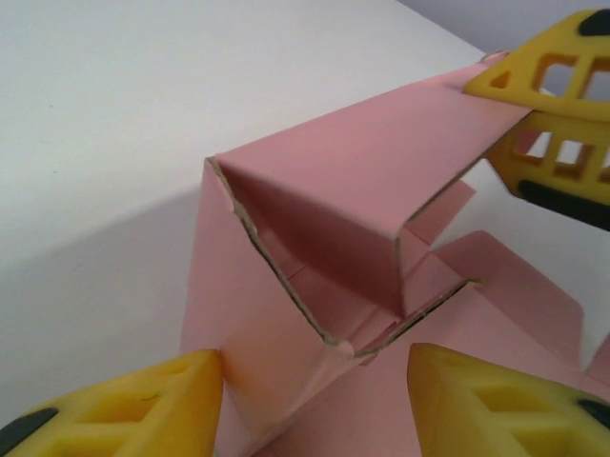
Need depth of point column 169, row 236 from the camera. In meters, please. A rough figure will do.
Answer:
0.17 meters
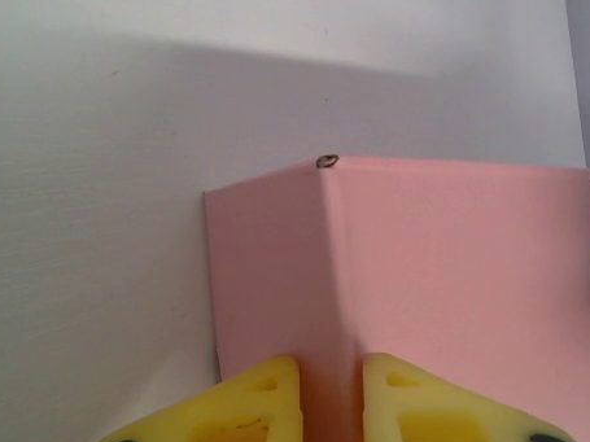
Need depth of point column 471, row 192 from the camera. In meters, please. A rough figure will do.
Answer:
0.12 meters
